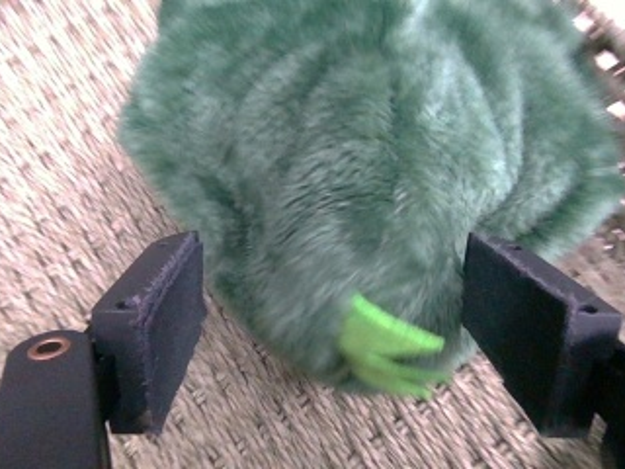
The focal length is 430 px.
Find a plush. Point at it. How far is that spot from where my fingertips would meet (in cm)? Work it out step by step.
Where the fingertips would meet: at (331, 262), depth ~ 11.4 cm
Plush: at (370, 167), depth ~ 11.7 cm
Forward = object depth - fingertip depth = 11.7 - 11.4 = 0.3 cm
Right of the fingertips ~ 1.1 cm
Down from the fingertips ~ -2.6 cm
Total distance = sqrt(forward**2 + right**2 + down**2) = sqrt(0.3**2 + 1.1**2 + (-2.6)**2) = 2.8 cm
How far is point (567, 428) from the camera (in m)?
0.071
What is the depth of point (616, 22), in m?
0.120
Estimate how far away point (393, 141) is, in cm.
11.7
